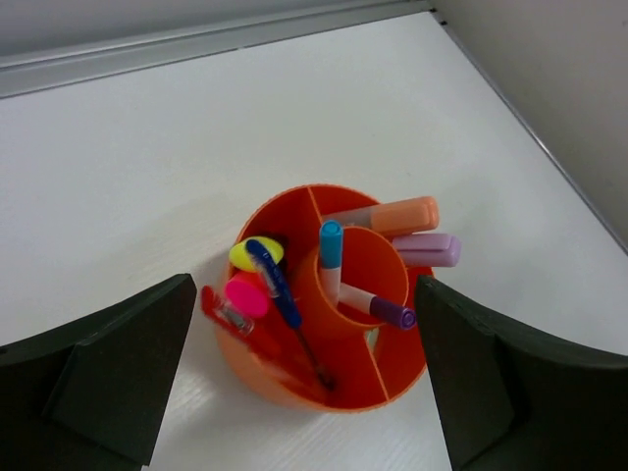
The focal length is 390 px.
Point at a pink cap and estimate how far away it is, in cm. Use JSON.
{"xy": [245, 294], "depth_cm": 20.2}
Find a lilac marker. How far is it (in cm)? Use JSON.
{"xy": [428, 250], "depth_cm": 25.6}
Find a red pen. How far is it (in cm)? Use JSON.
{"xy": [228, 316], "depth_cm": 19.1}
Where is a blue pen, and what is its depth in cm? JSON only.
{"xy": [278, 284], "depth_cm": 20.8}
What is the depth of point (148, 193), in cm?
31.6
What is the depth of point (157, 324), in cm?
11.8
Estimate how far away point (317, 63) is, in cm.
46.3
